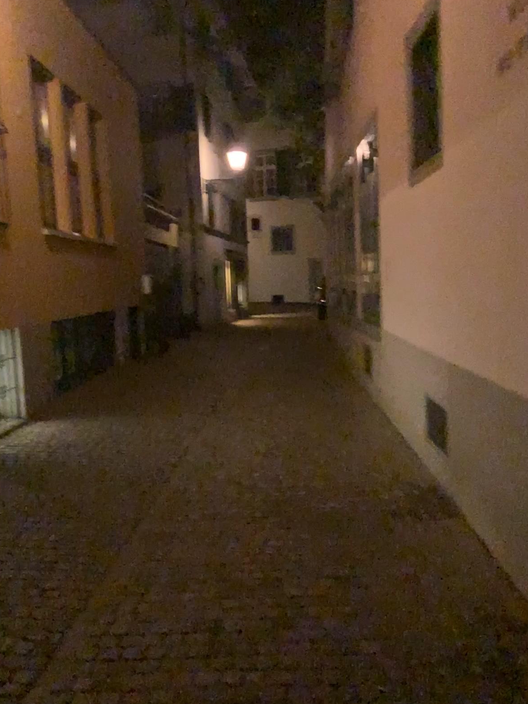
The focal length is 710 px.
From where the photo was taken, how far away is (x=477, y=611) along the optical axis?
3093mm

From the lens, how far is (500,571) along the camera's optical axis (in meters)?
3.50

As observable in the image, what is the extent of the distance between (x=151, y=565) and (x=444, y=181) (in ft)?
9.54

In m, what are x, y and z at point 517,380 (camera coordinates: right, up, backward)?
(1.18, -0.13, -3.32)

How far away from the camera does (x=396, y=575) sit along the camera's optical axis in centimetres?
351

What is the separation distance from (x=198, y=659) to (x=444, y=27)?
12.6 feet

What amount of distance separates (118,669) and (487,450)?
224 centimetres

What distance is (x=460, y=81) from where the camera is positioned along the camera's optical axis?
4.05 metres

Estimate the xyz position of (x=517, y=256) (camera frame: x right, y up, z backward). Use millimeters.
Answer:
(1141, 432, -3231)

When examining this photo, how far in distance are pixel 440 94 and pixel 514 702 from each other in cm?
348

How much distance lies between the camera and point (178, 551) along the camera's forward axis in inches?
159

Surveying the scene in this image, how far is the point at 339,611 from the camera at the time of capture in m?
3.17

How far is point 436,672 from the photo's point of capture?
2.64 m

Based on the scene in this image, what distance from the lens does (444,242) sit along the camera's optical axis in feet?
15.3

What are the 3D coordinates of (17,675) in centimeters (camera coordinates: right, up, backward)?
(-98, -129, -280)

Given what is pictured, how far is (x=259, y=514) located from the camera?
15.1ft
